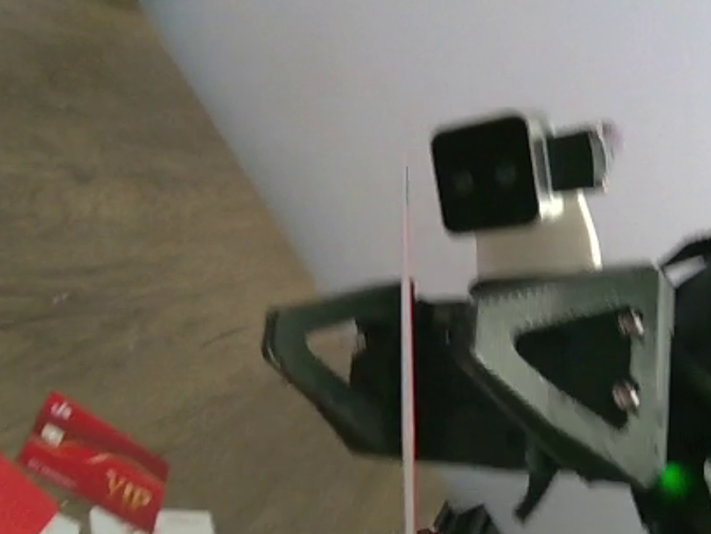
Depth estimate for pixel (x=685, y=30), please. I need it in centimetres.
65 centimetres
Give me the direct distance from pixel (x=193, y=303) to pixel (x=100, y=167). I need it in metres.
0.13 metres
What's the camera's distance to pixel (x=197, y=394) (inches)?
19 inches
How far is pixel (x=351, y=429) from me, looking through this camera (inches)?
9 inches
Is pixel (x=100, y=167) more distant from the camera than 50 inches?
No
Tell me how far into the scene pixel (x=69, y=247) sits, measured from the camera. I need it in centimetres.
47 centimetres
